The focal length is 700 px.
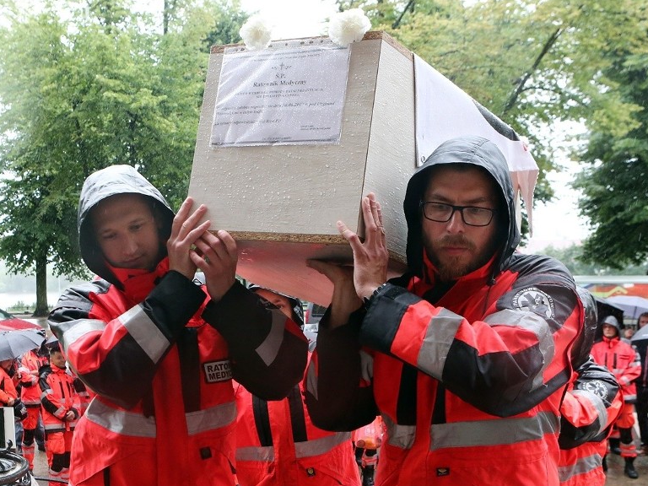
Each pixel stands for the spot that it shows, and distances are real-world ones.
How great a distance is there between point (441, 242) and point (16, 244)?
18132mm

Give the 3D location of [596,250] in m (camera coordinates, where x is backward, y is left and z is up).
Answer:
(-19.64, -7.60, -0.20)

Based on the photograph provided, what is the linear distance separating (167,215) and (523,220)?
21.6 feet

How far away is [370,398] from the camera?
7.66 ft

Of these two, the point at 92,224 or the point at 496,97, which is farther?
the point at 496,97

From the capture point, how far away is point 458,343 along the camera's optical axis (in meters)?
1.85

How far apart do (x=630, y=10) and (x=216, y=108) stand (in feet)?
28.2

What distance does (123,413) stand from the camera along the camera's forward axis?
237 cm

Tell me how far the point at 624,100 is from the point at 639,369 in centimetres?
975

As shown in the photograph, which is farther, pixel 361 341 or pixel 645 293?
pixel 645 293

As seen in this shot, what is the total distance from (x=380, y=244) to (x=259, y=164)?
0.46m

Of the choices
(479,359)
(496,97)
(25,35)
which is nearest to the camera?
(479,359)

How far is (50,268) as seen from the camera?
2289 cm

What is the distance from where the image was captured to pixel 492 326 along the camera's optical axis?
1.95 metres

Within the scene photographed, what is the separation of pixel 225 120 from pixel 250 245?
415mm

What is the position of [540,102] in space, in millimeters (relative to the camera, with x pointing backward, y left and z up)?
(-10388, -3201, 2079)

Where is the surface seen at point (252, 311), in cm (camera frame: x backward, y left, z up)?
(-240, 25, -24)

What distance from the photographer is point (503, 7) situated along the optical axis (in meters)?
9.35

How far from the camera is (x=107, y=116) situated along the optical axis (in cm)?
1203

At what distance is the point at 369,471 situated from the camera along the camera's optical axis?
7.50 m

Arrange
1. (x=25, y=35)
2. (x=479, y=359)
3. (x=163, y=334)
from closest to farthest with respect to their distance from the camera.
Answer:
(x=479, y=359) < (x=163, y=334) < (x=25, y=35)

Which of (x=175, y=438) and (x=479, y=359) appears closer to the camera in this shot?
(x=479, y=359)

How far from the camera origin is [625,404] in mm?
8394
